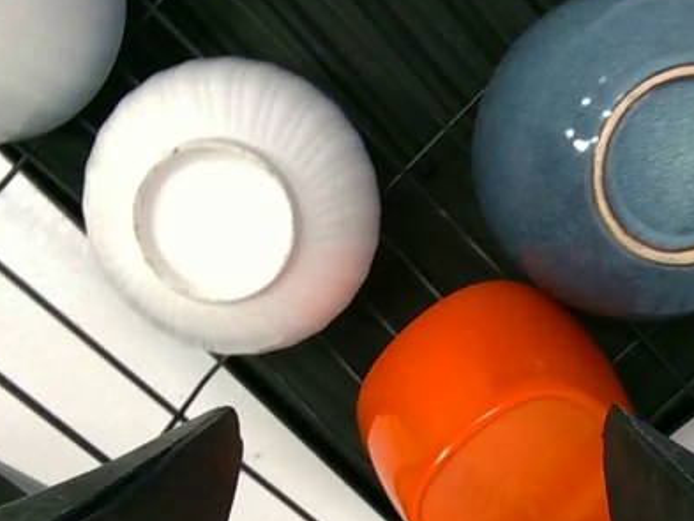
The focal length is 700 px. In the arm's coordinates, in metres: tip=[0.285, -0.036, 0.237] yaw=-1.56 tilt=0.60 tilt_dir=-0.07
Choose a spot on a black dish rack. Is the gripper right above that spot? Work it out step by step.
Black dish rack: pixel (399, 16)
Where the gripper would land: (415, 270)
Offset right in the picture ≈ -0.005 m
Offset up in the picture ≈ 0.112 m
Picture right, in the arm's axes = (cos(yaw), sin(yaw)) = (cos(-1.56), sin(-1.56)) = (0.011, -1.000)
Picture up, in the arm's axes = (-sin(yaw), cos(yaw)) = (1.000, 0.011)
Move = offset right * picture right + offset up * picture up = -0.005 * (0.011, -1.000) + 0.112 * (1.000, 0.011) = (0.112, 0.006) m
Goal = tip + move = (0.285, -0.036) + (0.112, 0.006) = (0.397, -0.030) m
Distance to move = sqrt(0.112^2 + 0.006^2) = 0.112 m
Lined up (within 0.02 m)? 0.112 >= 0.02, so no
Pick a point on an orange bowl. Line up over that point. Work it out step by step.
Orange bowl: pixel (486, 401)
Where the gripper would land: (415, 270)
Offset right in the picture ≈ 0.024 m
Offset up in the picture ≈ -0.027 m
Picture right, in the arm's axes = (cos(yaw), sin(yaw)) = (cos(-1.56), sin(-1.56)) = (0.011, -1.000)
Picture up, in the arm's axes = (-sin(yaw), cos(yaw)) = (1.000, 0.011)
Move = offset right * picture right + offset up * picture up = 0.024 * (0.011, -1.000) + (-0.027) * (1.000, 0.011) = (-0.027, -0.024) m
Goal = tip + move = (0.285, -0.036) + (-0.027, -0.024) = (0.258, -0.060) m
Distance to move = sqrt((-0.027)^2 + (-0.024)^2) = 0.036 m
Lined up before the move (within 0.02 m)? 0.036 >= 0.02, so no
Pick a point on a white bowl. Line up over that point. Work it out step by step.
White bowl: pixel (230, 186)
Where the gripper would land: (415, 270)
Offset right in the picture ≈ -0.063 m
Offset up in the picture ≈ 0.045 m
Picture right, in the arm's axes = (cos(yaw), sin(yaw)) = (cos(-1.56), sin(-1.56)) = (0.011, -1.000)
Picture up, in the arm's axes = (-sin(yaw), cos(yaw)) = (1.000, 0.011)
Move = offset right * picture right + offset up * picture up = -0.063 * (0.011, -1.000) + 0.045 * (1.000, 0.011) = (0.044, 0.063) m
Goal = tip + move = (0.285, -0.036) + (0.044, 0.063) = (0.329, 0.027) m
Distance to move = sqrt(0.044^2 + 0.063^2) = 0.077 m
Lined up before the move (within 0.02 m)? 0.077 >= 0.02, so no
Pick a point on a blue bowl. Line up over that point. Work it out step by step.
Blue bowl: pixel (650, 145)
Where the gripper would land: (415, 270)
Offset right in the picture ≈ 0.081 m
Offset up in the picture ≈ 0.057 m
Picture right, in the arm's axes = (cos(yaw), sin(yaw)) = (cos(-1.56), sin(-1.56)) = (0.011, -1.000)
Picture up, in the arm's axes = (-sin(yaw), cos(yaw)) = (1.000, 0.011)
Move = offset right * picture right + offset up * picture up = 0.081 * (0.011, -1.000) + 0.057 * (1.000, 0.011) = (0.058, -0.080) m
Goal = tip + move = (0.285, -0.036) + (0.058, -0.080) = (0.343, -0.116) m
Distance to move = sqrt(0.058^2 + (-0.080)^2) = 0.099 m
Lined up before the move (within 0.02 m)? 0.099 >= 0.02, so no
